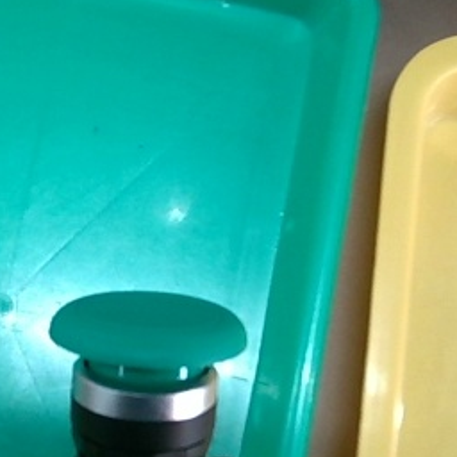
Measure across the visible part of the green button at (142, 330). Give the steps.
Actual size ≈ 4.0 cm
Endpoints: (50, 327), (245, 335)
Size in the image = √((245 − 50)² + (335 − 327)²) = 195 px
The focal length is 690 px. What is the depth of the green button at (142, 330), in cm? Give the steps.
Distance = focal length × actual size ÷ size in the image = 690 × 4.0 ÷ 195 = 14.2 cm
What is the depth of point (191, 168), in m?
0.290
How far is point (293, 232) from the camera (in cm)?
28.3
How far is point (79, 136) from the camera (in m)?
0.289
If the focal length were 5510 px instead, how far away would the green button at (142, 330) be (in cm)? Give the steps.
Distance = focal length × actual size ÷ size in the image = 5510 × 4.0 ÷ 195 = 113.0 cm
